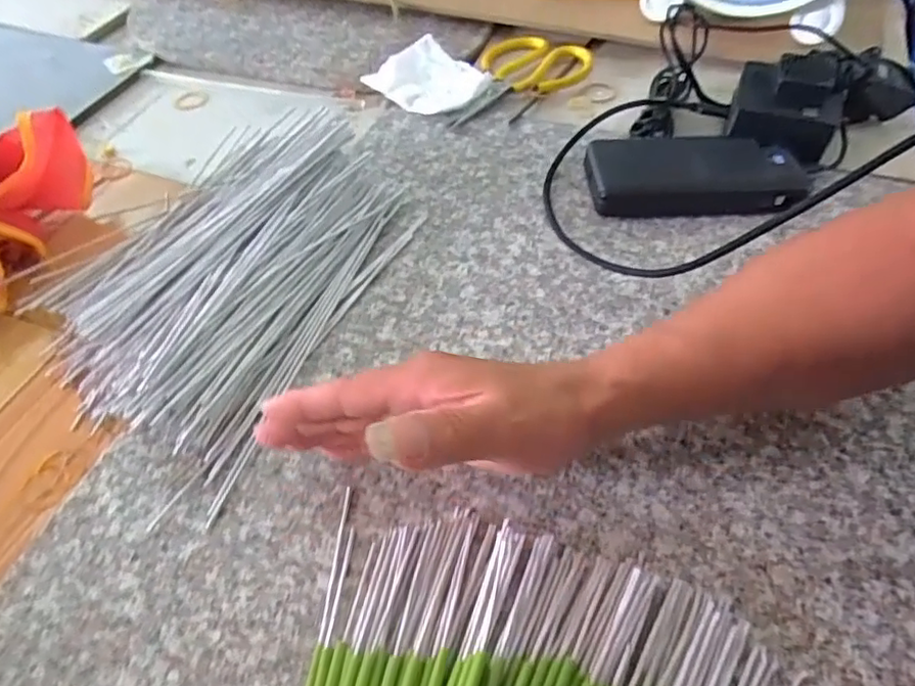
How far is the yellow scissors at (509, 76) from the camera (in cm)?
60.9
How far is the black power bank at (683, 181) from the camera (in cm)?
48.6
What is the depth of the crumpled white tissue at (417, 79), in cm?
61.5
